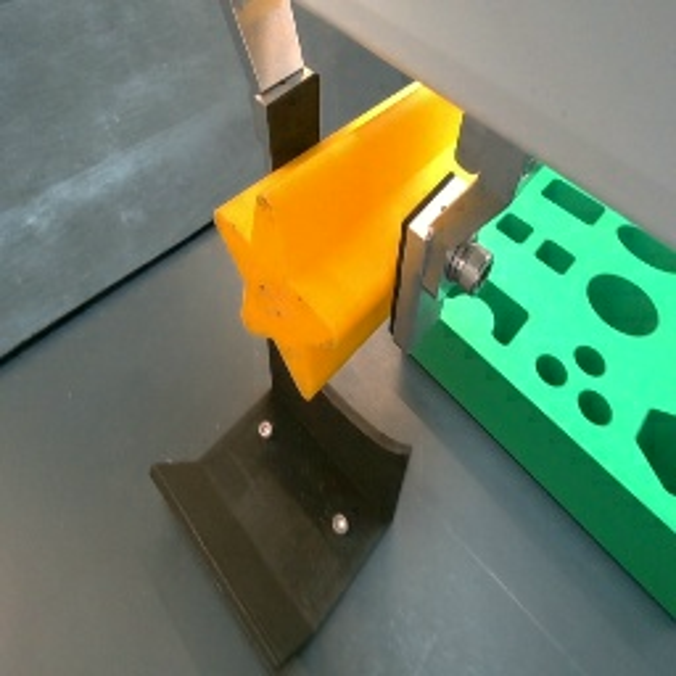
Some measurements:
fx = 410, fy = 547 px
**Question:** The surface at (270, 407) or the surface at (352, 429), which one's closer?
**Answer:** From the camera's viewpoint, the closer of the surface at (352, 429) and the surface at (270, 407) is the surface at (352, 429).

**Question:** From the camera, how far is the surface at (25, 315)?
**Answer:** Looking through the camera, the surface at (25, 315) is about 342 mm away.

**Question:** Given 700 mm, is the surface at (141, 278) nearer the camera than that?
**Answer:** Yes.

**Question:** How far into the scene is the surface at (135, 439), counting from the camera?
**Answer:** The surface at (135, 439) is at a depth of 307 mm.

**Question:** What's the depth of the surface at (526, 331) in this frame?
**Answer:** The distance between the lens and the surface at (526, 331) is 305 mm.

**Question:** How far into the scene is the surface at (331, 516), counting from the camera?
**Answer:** Along the camera's viewing axis, the surface at (331, 516) is 275 mm out.

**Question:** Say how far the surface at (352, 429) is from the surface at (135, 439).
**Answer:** In the real scene, the surface at (352, 429) and the surface at (135, 439) are separated by 168 mm, point to point.

